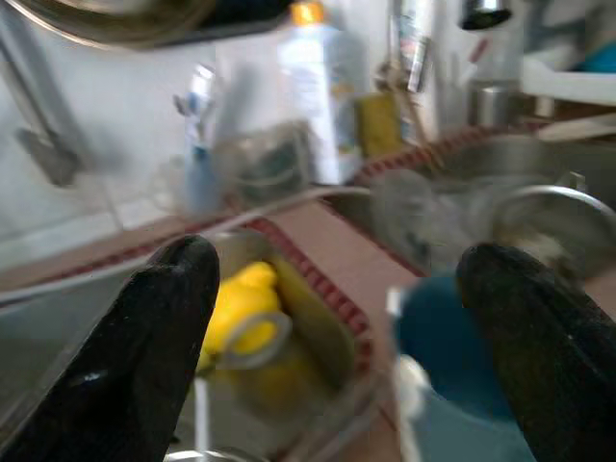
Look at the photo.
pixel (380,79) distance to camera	62 centimetres
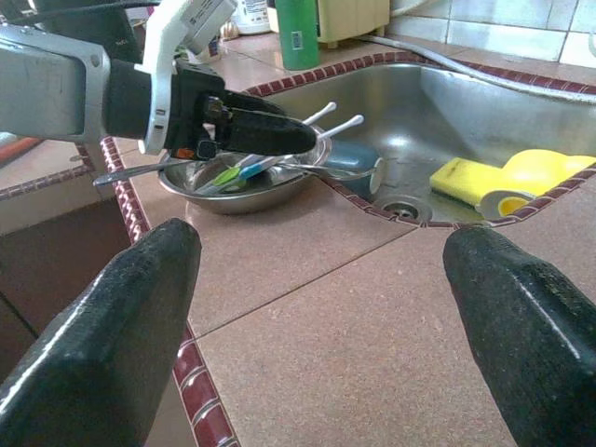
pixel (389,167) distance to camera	64 centimetres
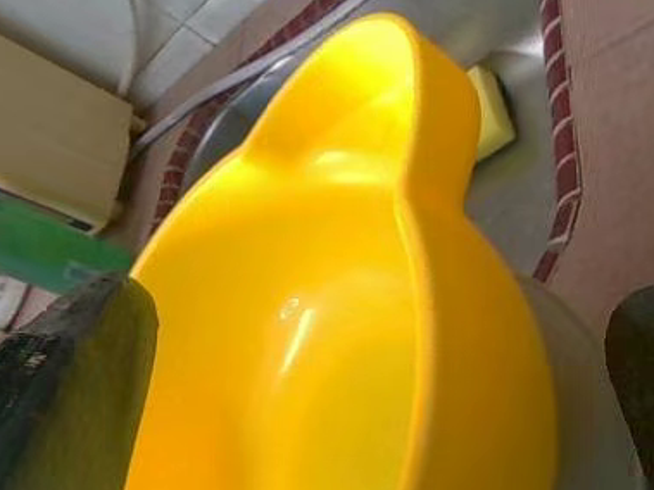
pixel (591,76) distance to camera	30 centimetres
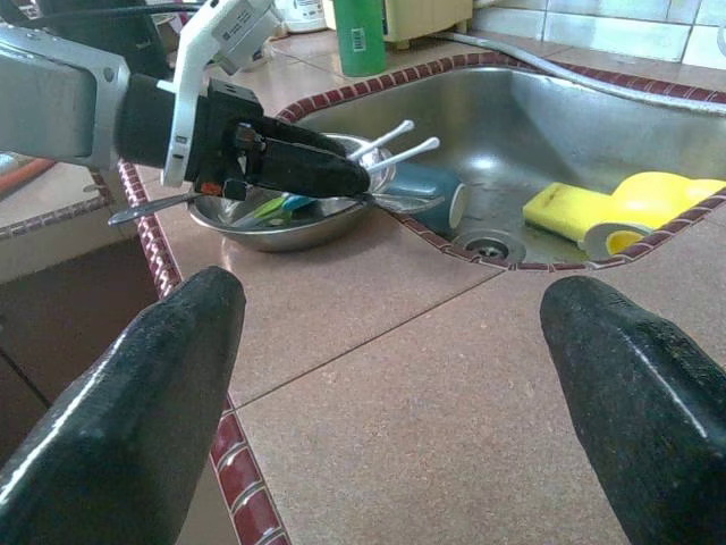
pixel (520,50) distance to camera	59 centimetres
